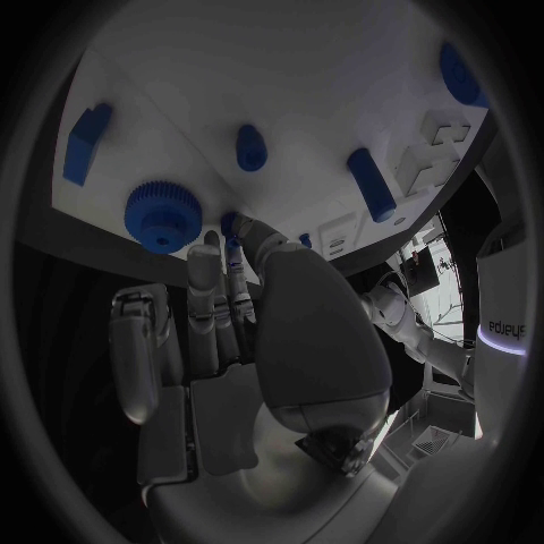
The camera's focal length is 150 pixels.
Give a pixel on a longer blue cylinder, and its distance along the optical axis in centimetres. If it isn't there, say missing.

(372, 185), 7.0 cm

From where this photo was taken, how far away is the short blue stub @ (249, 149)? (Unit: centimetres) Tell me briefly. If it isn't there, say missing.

It's 5.3 cm away.

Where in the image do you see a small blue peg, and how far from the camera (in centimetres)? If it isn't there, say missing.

(229, 220), 12.4 cm

